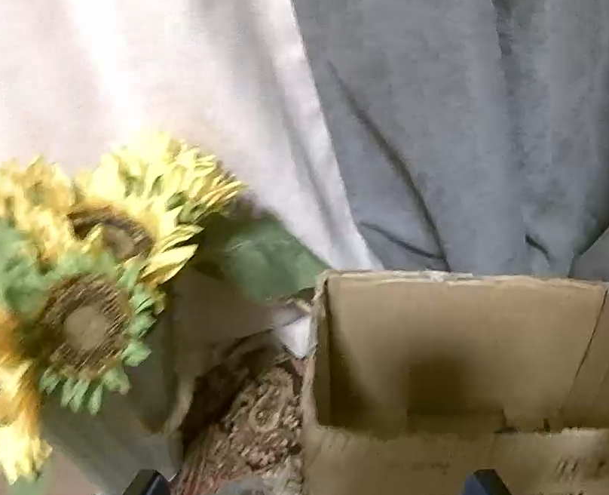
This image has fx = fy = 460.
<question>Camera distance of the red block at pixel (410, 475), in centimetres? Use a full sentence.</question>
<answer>This image doesn't seem to have a red block in it.</answer>
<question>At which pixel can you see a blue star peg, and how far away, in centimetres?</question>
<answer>I can't find the blue star peg in this picture.</answer>
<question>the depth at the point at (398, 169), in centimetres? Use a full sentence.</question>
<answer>Looking through the camera, the point at (398, 169) is about 39.6 cm away.</answer>
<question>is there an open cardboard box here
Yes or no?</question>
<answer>yes</answer>
